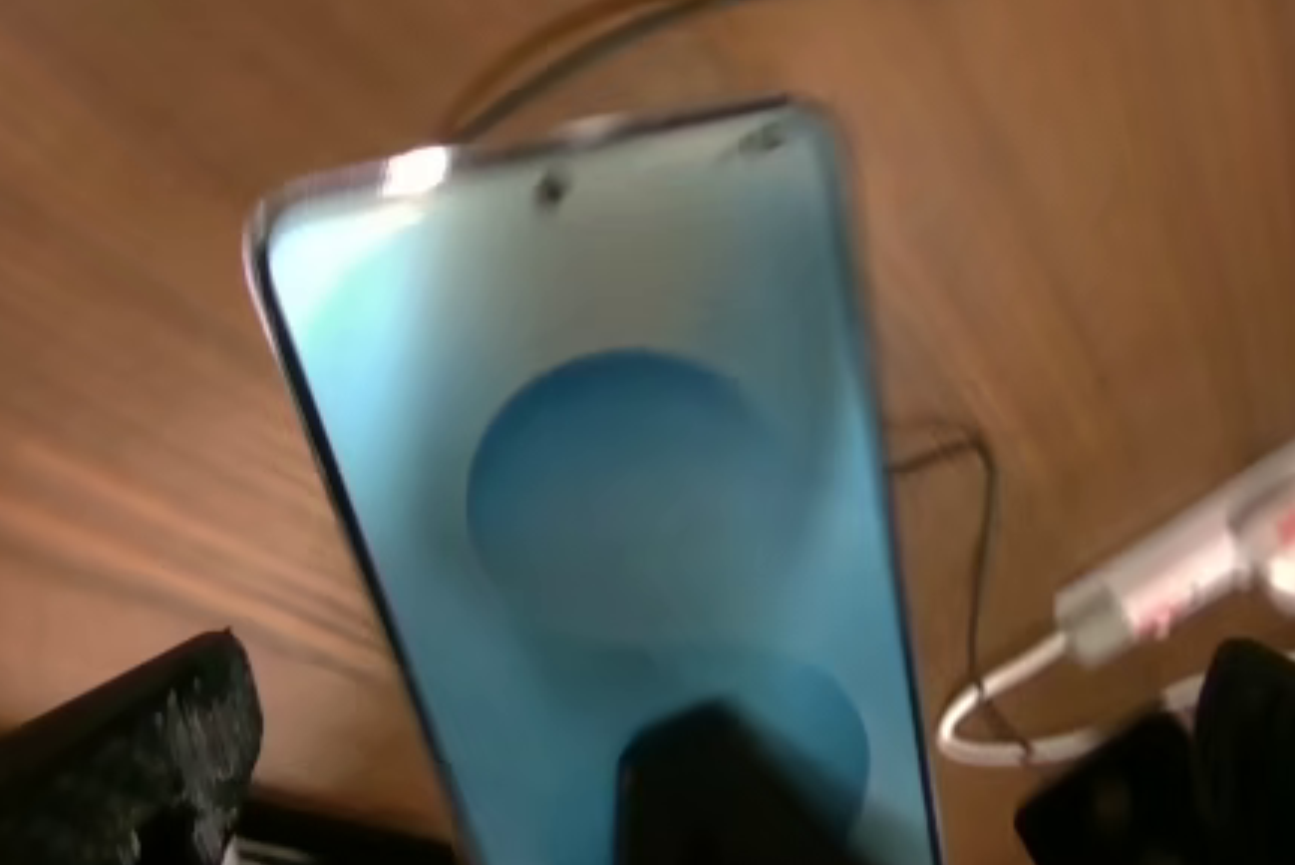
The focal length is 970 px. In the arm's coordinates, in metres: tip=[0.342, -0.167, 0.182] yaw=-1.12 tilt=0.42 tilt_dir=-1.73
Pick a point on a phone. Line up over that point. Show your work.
Phone: at (563, 312)
Spot straight below the gripper: (635, 438)
Gap right in the picture ≈ -0.006 m
Gap up in the picture ≈ 0.016 m
Picture right, in the arm's axes = (cos(yaw), sin(yaw)) = (cos(-1.12), sin(-1.12)) = (0.436, -0.900)
Picture up, in the arm's axes = (-sin(yaw), cos(yaw)) = (0.900, 0.436)
Move = gap right × picture right + gap up × picture up = -0.006 × (0.436, -0.900) + 0.016 × (0.900, 0.436) = (0.012, 0.012) m
Goal = tip + move = (0.342, -0.167) + (0.012, 0.012) = (0.354, -0.155) m
Length of the move = √(0.012² + 0.012²) = 0.017 m
Lined up to begin with (within 0.02 m)? 0.017 < 0.02, so yes
